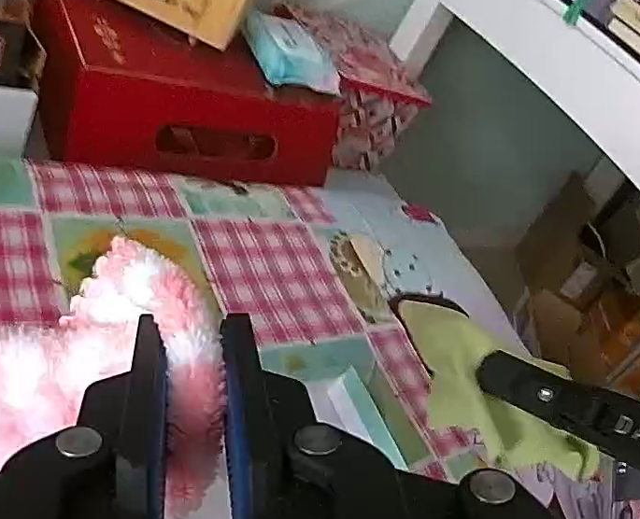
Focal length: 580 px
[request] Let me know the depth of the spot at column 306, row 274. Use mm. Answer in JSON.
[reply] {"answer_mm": 486}
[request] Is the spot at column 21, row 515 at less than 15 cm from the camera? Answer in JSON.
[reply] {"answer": true}
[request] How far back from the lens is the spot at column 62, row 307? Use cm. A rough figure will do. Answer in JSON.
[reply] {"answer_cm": 33}
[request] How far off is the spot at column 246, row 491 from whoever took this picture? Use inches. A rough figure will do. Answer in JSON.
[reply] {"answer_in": 3}
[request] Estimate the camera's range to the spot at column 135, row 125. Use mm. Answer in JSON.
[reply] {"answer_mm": 509}
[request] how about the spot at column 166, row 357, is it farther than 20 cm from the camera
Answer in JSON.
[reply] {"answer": false}
